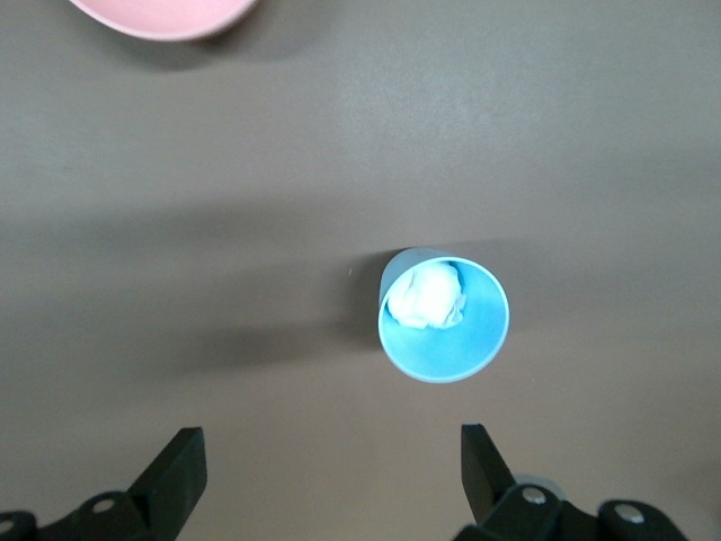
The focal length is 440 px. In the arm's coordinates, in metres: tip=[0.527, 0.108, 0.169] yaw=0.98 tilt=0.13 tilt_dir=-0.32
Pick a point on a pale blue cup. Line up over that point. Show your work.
Pale blue cup: at (434, 355)
Spot straight below the gripper: (338, 297)
Offset right in the picture ≈ 0.064 m
Offset up in the picture ≈ -0.027 m
Picture right, in the arm's axes = (cos(yaw), sin(yaw)) = (cos(0.98), sin(0.98)) = (0.557, 0.830)
Picture up, in the arm's axes = (-sin(yaw), cos(yaw)) = (-0.830, 0.557)
Move = offset right × picture right + offset up × picture up = 0.064 × (0.557, 0.830) + (-0.027) × (-0.830, 0.557) = (0.058, 0.038) m
New position = tip + move = (0.527, 0.108) + (0.058, 0.038) = (0.585, 0.146) m
Length of the move = √(0.058² + 0.038²) = 0.069 m
Lined up to begin with (within 0.02 m)? 0.069 ≥ 0.02, so no
